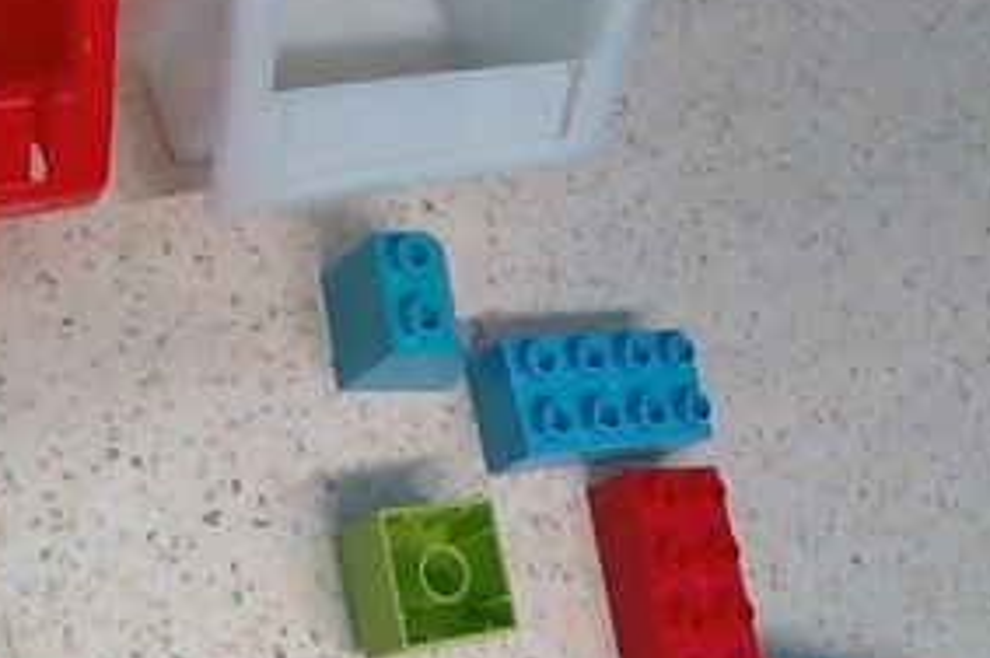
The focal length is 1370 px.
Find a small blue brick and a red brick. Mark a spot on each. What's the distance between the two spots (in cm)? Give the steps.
Small blue brick: at (393, 309), depth ~ 32.1 cm
Red brick: at (683, 593), depth ~ 34.8 cm
Offset in the image plane ~ 10.3 cm
Depth offset = 34.8 - 32.1 = 2.7 cm
Straight-line distance = sqrt(offset in the image plane**2 + depth offset**2) = sqrt(10.3**2 + 2.7**2) = 10.6 cm
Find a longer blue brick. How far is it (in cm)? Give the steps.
Position in the image: (592, 397)
Edges: (583, 330), (596, 458)
Span in pixels = sqrt((596 - 583)**2 + (458 - 330)**2) = 129 px
True span ~ 3.4 cm
Depth = focal length * true span / span in pixels = 1370 * 3.4 / 129 = 36.1 cm
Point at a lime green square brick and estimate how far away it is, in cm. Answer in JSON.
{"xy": [439, 575], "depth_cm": 31.8}
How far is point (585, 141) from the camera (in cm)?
36.9
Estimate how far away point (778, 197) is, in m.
0.46
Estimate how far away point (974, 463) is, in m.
0.46
